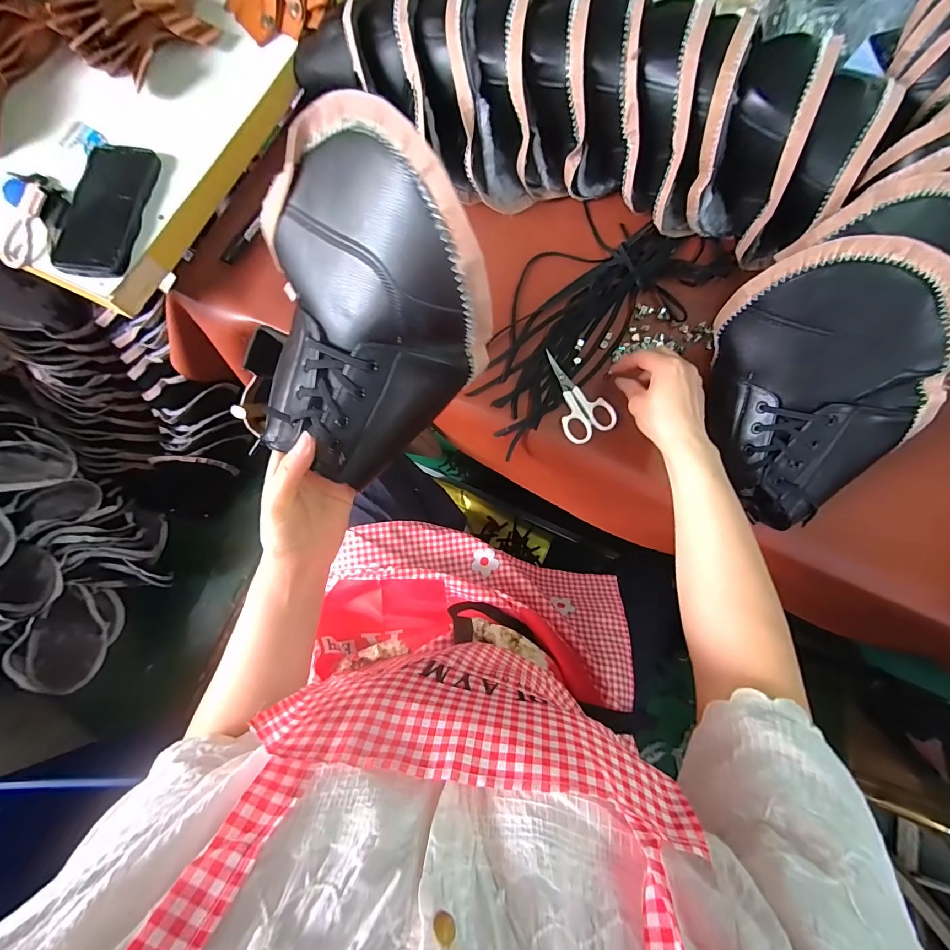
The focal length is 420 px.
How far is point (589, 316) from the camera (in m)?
0.502
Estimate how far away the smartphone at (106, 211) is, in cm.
48.1
